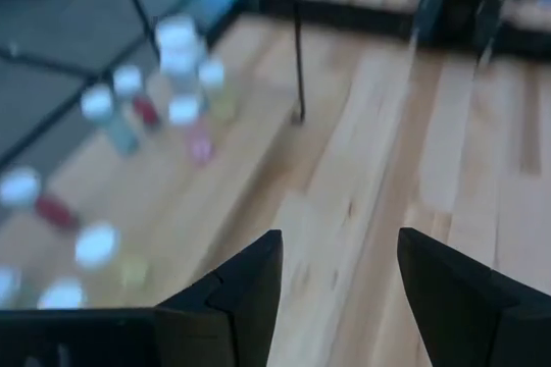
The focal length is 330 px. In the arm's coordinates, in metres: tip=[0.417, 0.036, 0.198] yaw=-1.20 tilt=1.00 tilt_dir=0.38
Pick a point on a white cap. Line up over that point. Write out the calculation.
White cap: at (18, 187)
Where the gripper would land: (327, 361)
Gap right in the image ~ -0.238 m
Gap up in the image ~ 0.103 m
Image right, in the arm's axes = (cos(yaw), sin(yaw)) = (cos(-1.20), sin(-1.20)) = (0.362, -0.932)
Image up, in the arm's axes = (-sin(yaw), cos(yaw)) = (0.932, 0.362)
Move = gap right * image right + gap up * image up = -0.238 * (0.362, -0.932) + 0.103 * (0.932, 0.362) = (0.010, 0.259) m
Target = tip + move = (0.417, 0.036) + (0.010, 0.259) = (0.427, 0.295) m
Distance to move = sqrt(0.010**2 + 0.259**2) = 0.259 m
Already lined up (within 0.02 m)? 0.259 >= 0.02, so no
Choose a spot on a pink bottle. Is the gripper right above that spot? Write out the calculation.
Pink bottle: at (185, 105)
Where the gripper would land: (327, 361)
Gap right in the image ~ -0.126 m
Gap up in the image ~ 0.190 m
Image right, in the arm's axes = (cos(yaw), sin(yaw)) = (cos(-1.20), sin(-1.20)) = (0.362, -0.932)
Image up, in the arm's axes = (-sin(yaw), cos(yaw)) = (0.932, 0.362)
Move = gap right * image right + gap up * image up = -0.126 * (0.362, -0.932) + 0.190 * (0.932, 0.362) = (0.131, 0.186) m
Target = tip + move = (0.417, 0.036) + (0.131, 0.186) = (0.548, 0.222) m
Distance to move = sqrt(0.131**2 + 0.186**2) = 0.228 m
Lined up (within 0.02 m)? 0.228 >= 0.02, so no
